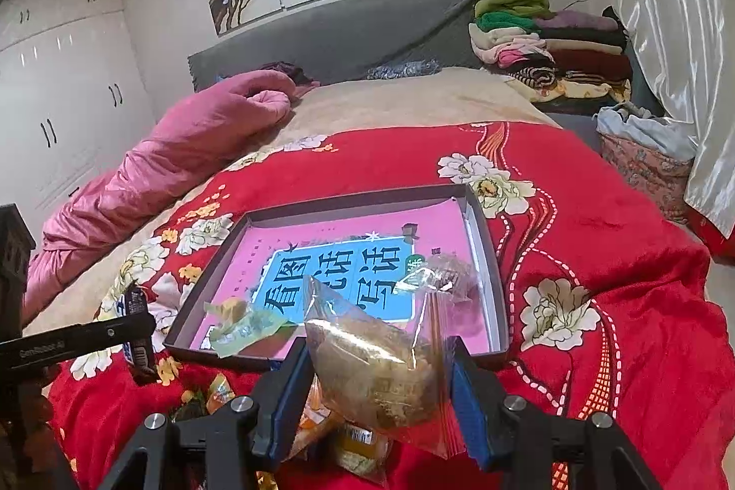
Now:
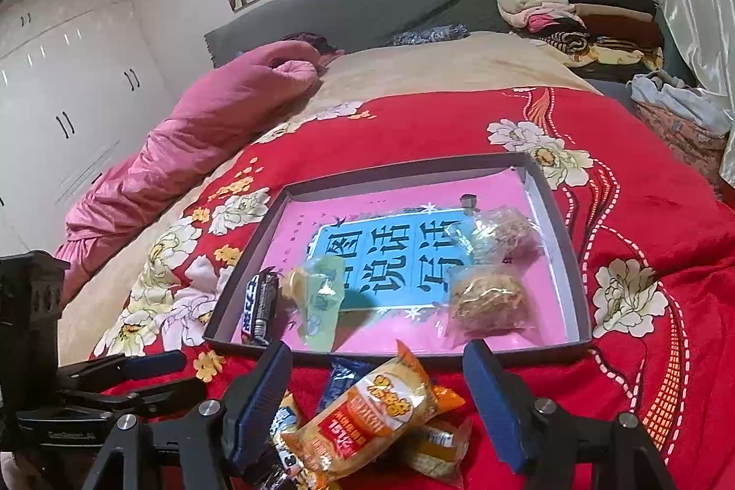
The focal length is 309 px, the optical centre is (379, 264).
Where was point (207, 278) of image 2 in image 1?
[171, 293]
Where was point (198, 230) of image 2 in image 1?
[166, 250]
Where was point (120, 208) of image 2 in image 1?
[95, 223]
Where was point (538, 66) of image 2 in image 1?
[501, 102]
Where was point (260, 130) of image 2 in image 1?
[231, 157]
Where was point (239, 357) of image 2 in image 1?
[194, 363]
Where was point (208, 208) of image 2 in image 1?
[177, 230]
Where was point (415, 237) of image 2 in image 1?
[357, 262]
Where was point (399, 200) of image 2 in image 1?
[347, 228]
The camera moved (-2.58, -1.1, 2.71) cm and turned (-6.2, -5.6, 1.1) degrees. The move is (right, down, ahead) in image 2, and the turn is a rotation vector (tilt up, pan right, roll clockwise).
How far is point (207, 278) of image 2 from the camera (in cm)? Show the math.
Same point in image 1: (171, 293)
Lens distortion: too large to triangulate
Depth by eye ≈ 33.1 cm
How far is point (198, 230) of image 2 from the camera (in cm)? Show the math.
Same point in image 1: (166, 250)
Lens distortion: too large to triangulate
Depth by eye ≈ 40.7 cm
